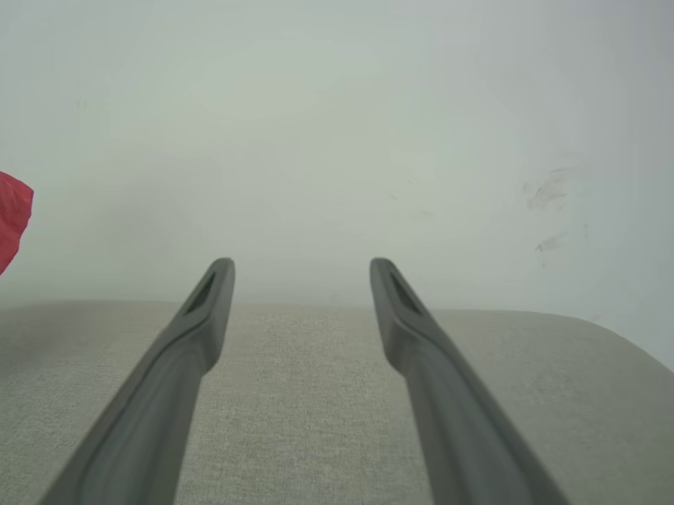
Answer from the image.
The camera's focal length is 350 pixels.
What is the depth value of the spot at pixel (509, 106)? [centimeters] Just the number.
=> 51.5
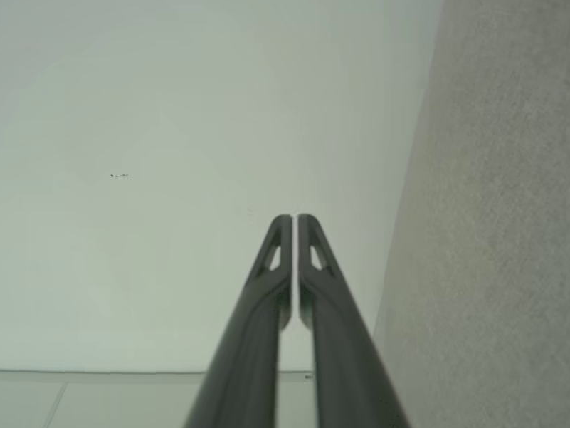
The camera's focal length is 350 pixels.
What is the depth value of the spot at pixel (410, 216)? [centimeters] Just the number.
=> 37.8
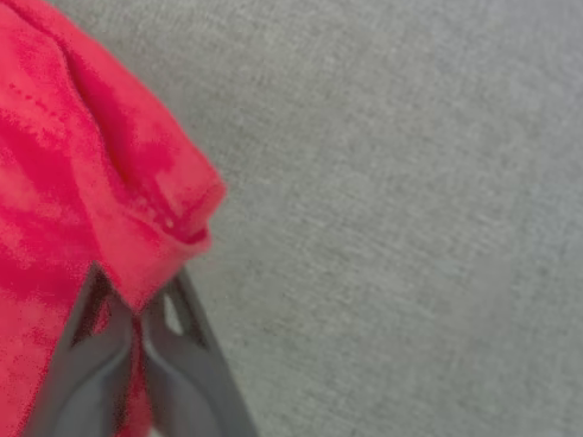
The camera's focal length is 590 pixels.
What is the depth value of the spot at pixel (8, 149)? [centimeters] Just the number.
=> 13.8
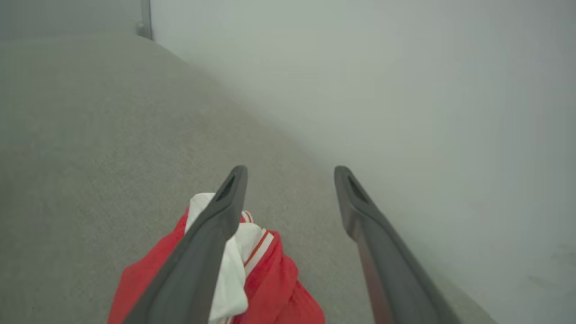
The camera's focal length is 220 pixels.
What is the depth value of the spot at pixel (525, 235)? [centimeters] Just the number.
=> 41.8
